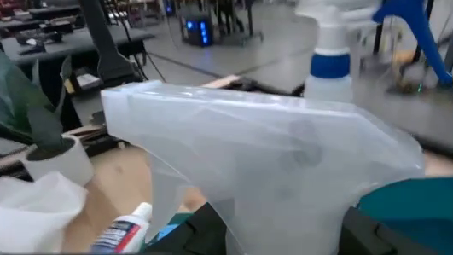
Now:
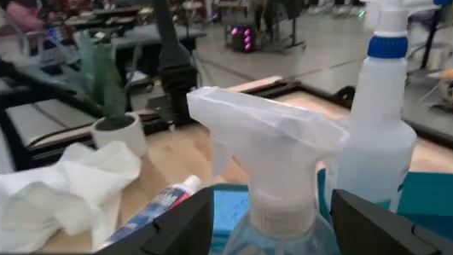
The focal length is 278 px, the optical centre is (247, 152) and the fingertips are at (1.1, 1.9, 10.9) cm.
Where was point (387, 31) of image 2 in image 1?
[328, 49]
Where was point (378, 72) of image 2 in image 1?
[323, 90]
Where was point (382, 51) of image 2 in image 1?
[325, 70]
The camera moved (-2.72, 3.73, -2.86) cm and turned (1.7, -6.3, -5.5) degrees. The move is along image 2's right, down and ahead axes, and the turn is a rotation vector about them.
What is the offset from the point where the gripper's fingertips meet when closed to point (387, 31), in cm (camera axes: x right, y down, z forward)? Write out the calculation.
Match in image 1: (328, 49)
Lens distortion: small
Corrected for the turn = (328, 49) rotated by (-1.7, 6.3, 5.5) degrees = (371, 64)
Shift in y = 64 − 31 = 33 px
Pixels from centre = 64 − 152 = -88 px
Depth = (focal length × move down − pixels from centre × move ahead) ÷ shift = (278 × 3.73 − (-88) × (-2.86)) ÷ 33 = (1036.94 − 251.68) ÷ 33 = 785.26 ÷ 33 = 23.8 cm
Right of the camera = (x − centre x) × depth ÷ focal length = (387 − 247) × 23.8 ÷ 278 = 12.0 cm
Down from the camera = (y − centre y) × depth ÷ focal length = (31 − 152) × 23.8 ÷ 278 = -10.4 cm
Offset = (right, down, depth) − fingertips = (12.0, -10.4, 23.8) − (1.1, 1.9, 10.9) = (10.9, -12.3, 12.9) cm
Between the fingers? no
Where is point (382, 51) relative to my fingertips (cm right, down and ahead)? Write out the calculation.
Match in image 1: (325, 70)
Lens distortion: small
Corrected for the turn = (325, 70) rotated by (-1.7, 6.3, 5.5) degrees = (366, 85)
Shift in y = 85 − 51 = 34 px
Pixels from centre = 85 − 152 = -67 px
Depth = (focal length × move down − pixels from centre × move ahead) ÷ shift = (278 × 3.73 − (-67) × (-2.86)) ÷ 34 = (1036.94 − 191.62) ÷ 34 = 845.32 ÷ 34 = 24.9 cm
Right of the camera = (x − centre x) × depth ÷ focal length = (382 − 247) × 24.9 ÷ 278 = 12.1 cm
Down from the camera = (y − centre y) × depth ÷ focal length = (51 − 152) × 24.9 ÷ 278 = -9.0 cm
Offset = (right, down, depth) − fingertips = (12.1, -9.0, 24.9) − (1.1, 1.9, 10.9) = (11.0, -10.9, 14.0) cm
Between the fingers? no
